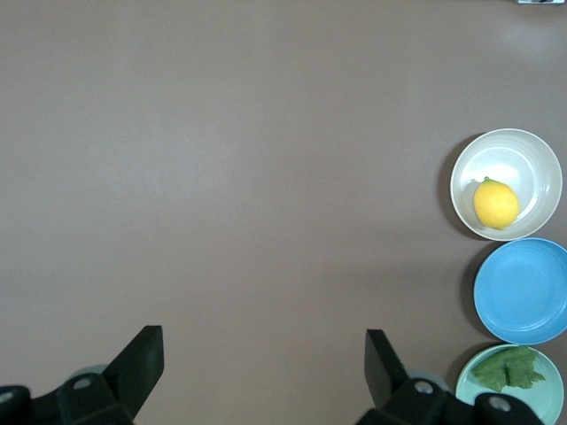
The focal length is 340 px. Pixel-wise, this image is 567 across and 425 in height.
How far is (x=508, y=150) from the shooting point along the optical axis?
0.612 meters

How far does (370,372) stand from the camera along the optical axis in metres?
0.140

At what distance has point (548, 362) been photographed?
0.626 metres

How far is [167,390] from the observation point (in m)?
0.651

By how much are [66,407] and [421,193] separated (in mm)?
622

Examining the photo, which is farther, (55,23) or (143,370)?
(55,23)

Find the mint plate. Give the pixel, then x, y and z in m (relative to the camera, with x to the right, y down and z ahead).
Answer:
(469, 390), at (0.346, 0.329, 0.643)

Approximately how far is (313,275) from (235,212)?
18.4 centimetres

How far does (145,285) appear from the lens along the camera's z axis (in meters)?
0.635

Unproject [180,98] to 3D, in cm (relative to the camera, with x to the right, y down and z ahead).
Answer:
(-18.9, -21.0, 61.0)

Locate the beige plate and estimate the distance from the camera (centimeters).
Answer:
(462, 173), 61.4 centimeters

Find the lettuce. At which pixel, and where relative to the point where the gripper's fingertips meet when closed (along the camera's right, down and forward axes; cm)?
[509,368], offset (42.6, 22.1, 46.8)

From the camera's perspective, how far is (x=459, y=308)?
0.643 metres

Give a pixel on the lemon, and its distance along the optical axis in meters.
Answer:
(495,202), 0.566 meters

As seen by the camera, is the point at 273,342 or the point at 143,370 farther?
the point at 273,342

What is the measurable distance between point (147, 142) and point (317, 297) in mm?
419

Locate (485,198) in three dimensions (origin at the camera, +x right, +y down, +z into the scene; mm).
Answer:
(336, -30, 577)

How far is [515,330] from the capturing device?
0.638 m

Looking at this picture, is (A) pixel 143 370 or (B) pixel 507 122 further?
(B) pixel 507 122

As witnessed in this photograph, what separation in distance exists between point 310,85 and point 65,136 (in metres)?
0.451

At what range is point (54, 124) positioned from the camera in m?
0.611
